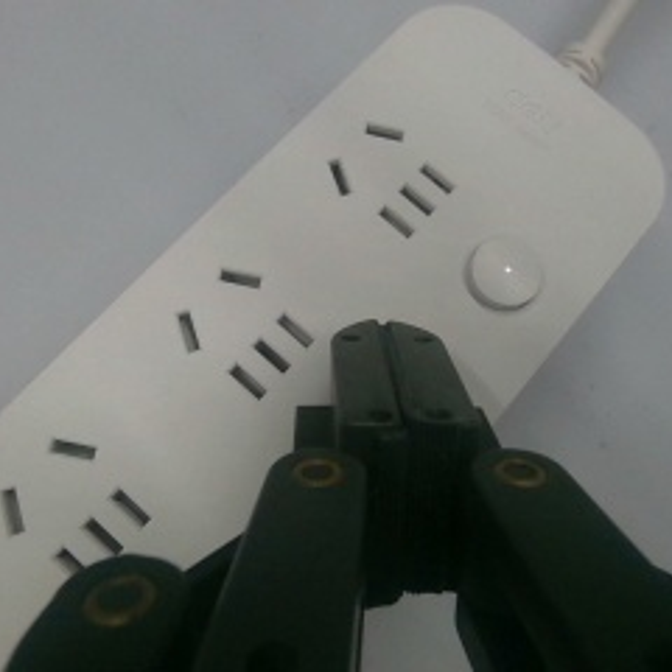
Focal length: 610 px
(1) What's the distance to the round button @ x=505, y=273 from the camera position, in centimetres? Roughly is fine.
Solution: 12 centimetres
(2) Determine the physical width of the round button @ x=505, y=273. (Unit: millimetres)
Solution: 14 millimetres
